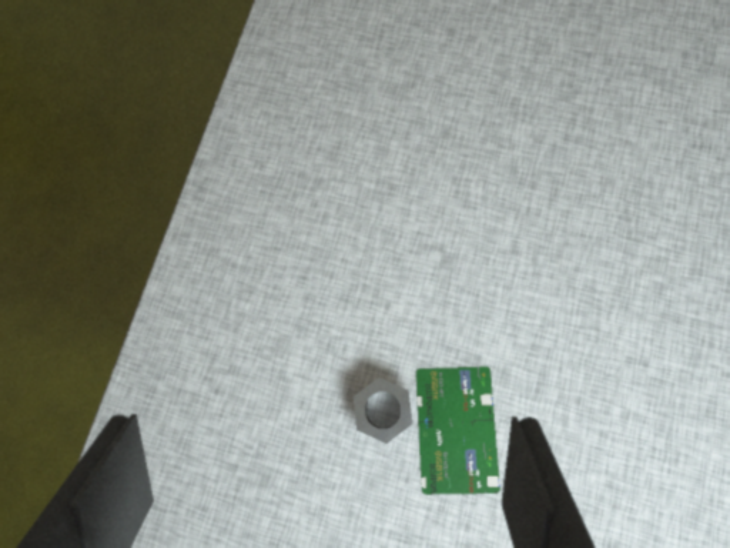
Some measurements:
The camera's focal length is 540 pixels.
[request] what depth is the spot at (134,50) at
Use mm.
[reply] 1338 millimetres
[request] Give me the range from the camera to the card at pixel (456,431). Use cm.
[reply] 37.7 centimetres
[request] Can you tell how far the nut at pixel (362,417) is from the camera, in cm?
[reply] 36.5 centimetres
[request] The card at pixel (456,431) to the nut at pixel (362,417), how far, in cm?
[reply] 6.9 centimetres
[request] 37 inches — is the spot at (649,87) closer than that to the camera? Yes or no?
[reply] yes
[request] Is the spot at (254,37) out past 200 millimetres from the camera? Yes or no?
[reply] yes
